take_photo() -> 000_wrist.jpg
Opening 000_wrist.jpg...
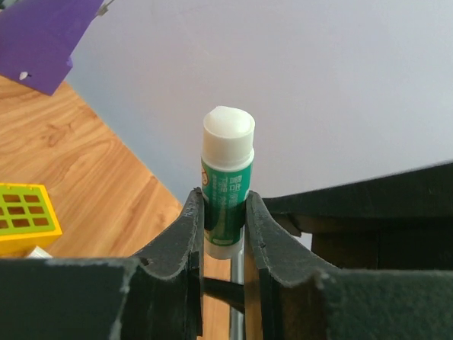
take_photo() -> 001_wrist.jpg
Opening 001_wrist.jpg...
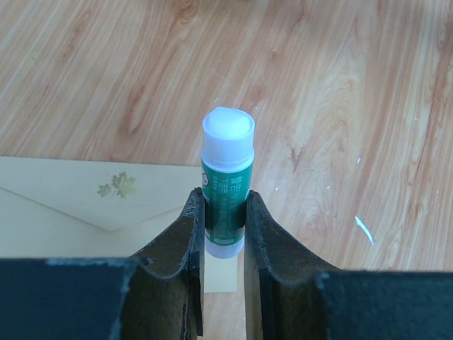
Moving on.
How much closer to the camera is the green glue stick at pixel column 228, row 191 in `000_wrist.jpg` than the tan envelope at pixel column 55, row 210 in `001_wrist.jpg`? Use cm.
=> 15.0 cm
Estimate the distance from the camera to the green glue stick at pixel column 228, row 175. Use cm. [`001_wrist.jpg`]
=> 11.7 cm
